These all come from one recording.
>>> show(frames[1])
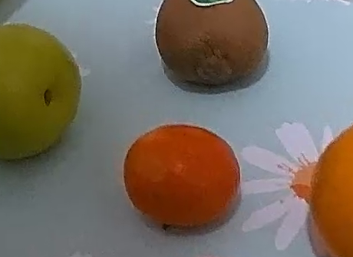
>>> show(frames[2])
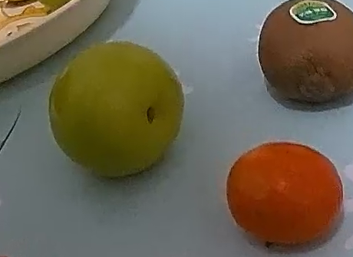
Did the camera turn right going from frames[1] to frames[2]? no
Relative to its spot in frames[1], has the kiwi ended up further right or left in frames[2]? right
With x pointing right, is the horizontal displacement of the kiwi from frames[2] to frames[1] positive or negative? negative
